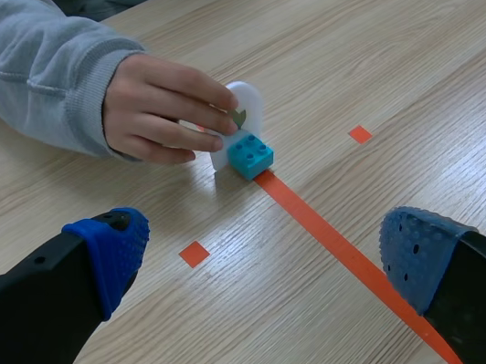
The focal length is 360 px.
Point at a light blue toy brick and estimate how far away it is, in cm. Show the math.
Position in the image: (249, 155)
Opposite edges: (236, 142), (264, 170)
Apparent size = √((264 − 236)² + (170 − 142)²) = 40 px
True size ≈ 3.8 cm
Depth = focal length × true size ÷ apparent size = 360 × 3.8 ÷ 40 = 34.2 cm
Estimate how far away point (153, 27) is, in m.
0.506
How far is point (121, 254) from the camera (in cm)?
10.4
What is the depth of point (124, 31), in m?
0.505
